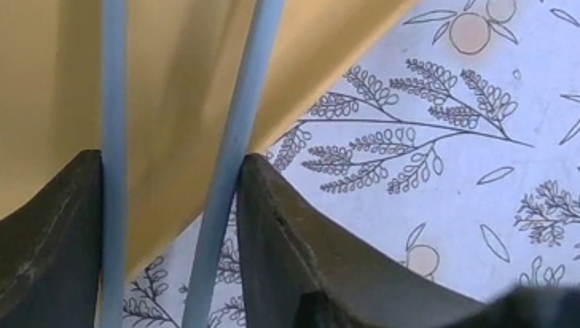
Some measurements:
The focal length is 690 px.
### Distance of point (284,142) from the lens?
17.0 centimeters.

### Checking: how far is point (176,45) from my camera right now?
15.2 centimeters.

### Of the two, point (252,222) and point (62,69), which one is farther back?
Point (62,69).

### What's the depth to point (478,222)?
19.6 centimeters.

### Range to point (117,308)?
15.3 centimeters.

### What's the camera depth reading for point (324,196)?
17.7 centimeters.

